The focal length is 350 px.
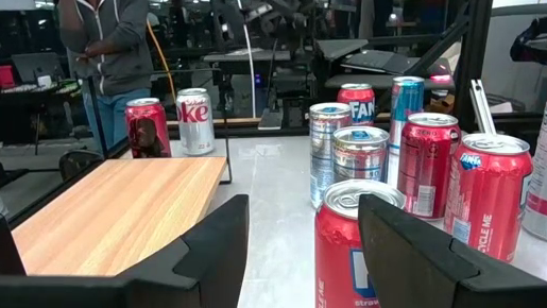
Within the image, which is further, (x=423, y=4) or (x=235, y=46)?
(x=423, y=4)

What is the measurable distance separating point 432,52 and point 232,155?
1.497 feet

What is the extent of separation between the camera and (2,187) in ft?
8.99

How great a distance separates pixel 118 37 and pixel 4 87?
1.25 meters

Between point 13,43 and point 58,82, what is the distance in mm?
1216

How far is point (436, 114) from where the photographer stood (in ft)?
1.34

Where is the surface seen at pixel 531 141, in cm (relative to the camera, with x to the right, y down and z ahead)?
(53.6, -2.6, 71.1)

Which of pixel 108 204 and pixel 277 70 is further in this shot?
pixel 277 70

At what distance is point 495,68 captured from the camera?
4.386 feet

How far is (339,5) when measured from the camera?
4.004ft

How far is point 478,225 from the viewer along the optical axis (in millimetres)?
315

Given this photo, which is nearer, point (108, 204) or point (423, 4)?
point (108, 204)

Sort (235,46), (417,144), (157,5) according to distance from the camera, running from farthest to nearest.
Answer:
(157,5) → (235,46) → (417,144)

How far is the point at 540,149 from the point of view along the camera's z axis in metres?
0.36

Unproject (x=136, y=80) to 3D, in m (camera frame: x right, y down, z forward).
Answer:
(-0.707, -0.381, 1.756)

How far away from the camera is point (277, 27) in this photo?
598 mm

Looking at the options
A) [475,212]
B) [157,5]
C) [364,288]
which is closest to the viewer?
[364,288]

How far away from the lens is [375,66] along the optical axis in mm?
1110

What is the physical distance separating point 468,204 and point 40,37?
12.376 ft

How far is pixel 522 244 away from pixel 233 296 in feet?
1.32

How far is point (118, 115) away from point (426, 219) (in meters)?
1.67

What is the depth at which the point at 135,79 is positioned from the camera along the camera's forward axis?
1.75 m

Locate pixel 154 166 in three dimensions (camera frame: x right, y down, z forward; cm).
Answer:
(-17.4, 1.8, 50.0)
